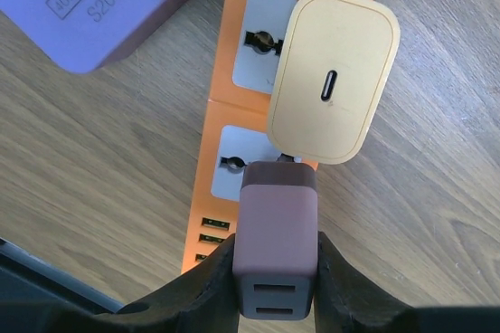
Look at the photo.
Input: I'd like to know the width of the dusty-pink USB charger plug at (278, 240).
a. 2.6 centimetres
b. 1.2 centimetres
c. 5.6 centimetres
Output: a. 2.6 centimetres
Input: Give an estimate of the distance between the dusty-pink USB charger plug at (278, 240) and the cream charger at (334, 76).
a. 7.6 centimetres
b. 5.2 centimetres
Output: b. 5.2 centimetres
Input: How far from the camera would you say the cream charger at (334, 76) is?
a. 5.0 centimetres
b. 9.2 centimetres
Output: b. 9.2 centimetres
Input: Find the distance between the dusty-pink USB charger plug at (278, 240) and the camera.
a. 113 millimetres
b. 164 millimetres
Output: a. 113 millimetres
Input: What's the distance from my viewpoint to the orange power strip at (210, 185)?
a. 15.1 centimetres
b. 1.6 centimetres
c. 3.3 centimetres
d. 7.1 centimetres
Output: a. 15.1 centimetres
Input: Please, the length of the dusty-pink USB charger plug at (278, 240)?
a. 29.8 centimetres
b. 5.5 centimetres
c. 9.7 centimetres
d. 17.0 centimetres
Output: b. 5.5 centimetres
